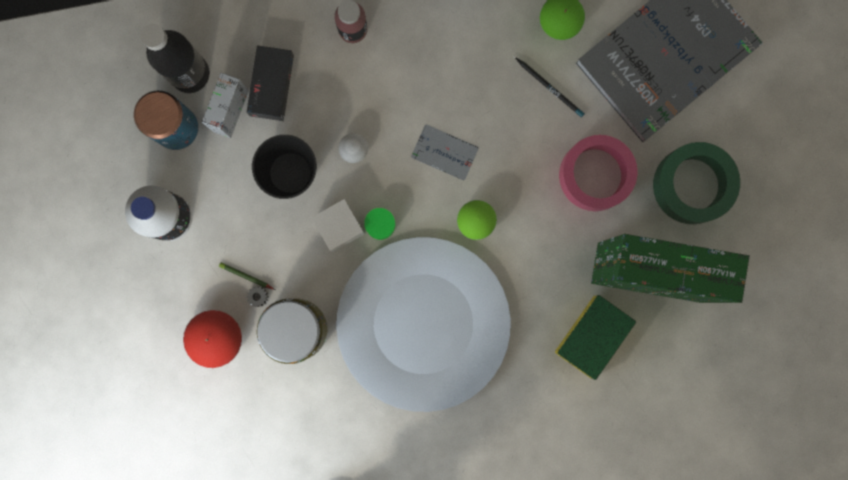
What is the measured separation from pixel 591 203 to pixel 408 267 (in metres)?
0.28

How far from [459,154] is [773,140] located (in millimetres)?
460

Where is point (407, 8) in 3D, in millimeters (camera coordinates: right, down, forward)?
(-24, -340, 1649)

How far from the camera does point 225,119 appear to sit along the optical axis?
1557mm

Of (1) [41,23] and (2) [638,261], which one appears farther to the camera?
(1) [41,23]

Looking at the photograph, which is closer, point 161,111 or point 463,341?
point 161,111

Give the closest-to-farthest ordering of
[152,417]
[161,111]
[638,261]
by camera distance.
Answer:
[638,261] < [161,111] < [152,417]

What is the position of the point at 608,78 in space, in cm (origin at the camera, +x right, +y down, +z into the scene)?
(26.6, -23.3, 162.1)

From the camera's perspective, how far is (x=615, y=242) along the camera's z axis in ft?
4.85

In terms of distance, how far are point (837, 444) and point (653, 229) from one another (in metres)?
0.41

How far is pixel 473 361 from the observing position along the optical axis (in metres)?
1.61

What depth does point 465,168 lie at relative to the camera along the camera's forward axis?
1636 millimetres

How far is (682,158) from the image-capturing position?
5.222 feet

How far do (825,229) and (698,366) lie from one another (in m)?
0.27

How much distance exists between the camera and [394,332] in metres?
1.62

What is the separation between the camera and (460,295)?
1.62m

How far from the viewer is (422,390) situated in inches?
63.29
